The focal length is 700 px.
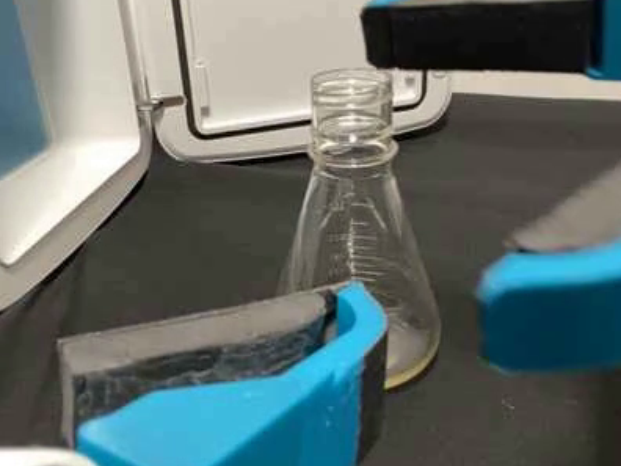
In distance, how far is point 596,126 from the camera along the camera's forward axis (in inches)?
24.41

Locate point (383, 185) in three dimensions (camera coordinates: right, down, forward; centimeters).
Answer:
(3.0, -2.0, 29.3)

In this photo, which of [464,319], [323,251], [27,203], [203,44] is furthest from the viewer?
[203,44]

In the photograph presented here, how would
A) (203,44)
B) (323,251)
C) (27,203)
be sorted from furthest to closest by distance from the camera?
(203,44), (27,203), (323,251)

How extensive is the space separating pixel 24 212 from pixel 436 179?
29.5 centimetres

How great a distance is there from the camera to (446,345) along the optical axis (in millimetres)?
343

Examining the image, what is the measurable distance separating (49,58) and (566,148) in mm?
412

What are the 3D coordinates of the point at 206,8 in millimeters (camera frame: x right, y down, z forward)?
(-81, -174, 541)

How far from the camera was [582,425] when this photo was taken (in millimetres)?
292

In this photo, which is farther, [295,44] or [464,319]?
[295,44]

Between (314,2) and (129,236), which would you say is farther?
(314,2)

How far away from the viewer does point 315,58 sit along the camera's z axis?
585 millimetres

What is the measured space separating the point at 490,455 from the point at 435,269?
147 millimetres

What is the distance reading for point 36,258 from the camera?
39.8cm

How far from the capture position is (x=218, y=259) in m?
0.430

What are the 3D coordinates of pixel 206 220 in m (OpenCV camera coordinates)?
(-0.073, -0.009, 0.485)

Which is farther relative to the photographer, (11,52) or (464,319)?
(11,52)

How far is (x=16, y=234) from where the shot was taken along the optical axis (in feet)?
1.346

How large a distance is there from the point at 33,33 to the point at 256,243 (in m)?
0.249

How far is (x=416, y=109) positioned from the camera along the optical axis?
62.0 cm

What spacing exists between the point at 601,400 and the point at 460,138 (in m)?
0.340

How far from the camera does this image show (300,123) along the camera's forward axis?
590mm
